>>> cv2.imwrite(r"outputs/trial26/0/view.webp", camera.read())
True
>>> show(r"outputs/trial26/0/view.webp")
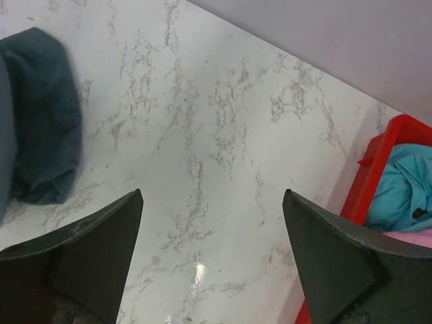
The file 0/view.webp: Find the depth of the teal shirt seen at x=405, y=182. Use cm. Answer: 38.6
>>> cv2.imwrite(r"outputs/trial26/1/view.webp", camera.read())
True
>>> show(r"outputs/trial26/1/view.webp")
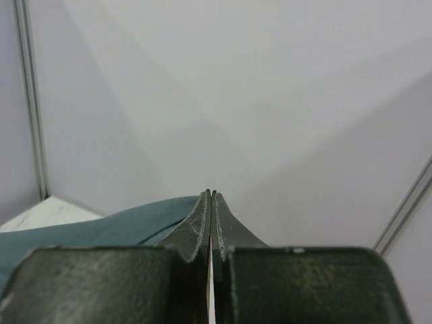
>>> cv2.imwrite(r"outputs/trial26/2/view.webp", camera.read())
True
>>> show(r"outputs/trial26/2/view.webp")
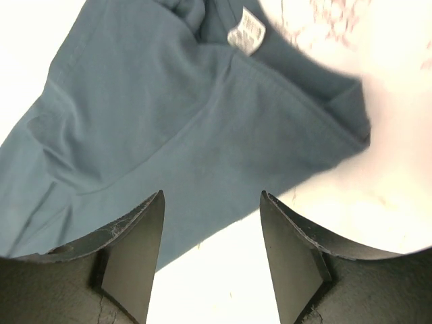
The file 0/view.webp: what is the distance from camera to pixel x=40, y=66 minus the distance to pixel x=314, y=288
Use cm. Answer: 30.3
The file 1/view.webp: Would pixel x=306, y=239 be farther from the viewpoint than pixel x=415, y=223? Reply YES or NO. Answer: YES.
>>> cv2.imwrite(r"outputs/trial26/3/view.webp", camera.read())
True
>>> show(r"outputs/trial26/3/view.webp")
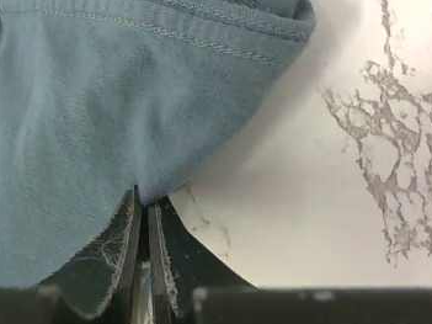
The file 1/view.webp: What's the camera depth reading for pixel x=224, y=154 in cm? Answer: 78.3
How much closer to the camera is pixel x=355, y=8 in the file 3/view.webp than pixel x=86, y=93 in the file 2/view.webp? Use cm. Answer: 13.0
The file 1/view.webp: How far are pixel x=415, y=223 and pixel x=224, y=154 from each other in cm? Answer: 51.8
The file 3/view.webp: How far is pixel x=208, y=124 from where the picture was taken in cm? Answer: 13.7
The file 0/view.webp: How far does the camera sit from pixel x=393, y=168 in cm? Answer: 39.8
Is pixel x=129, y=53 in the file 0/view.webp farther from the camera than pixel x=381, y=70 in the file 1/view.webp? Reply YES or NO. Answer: NO.
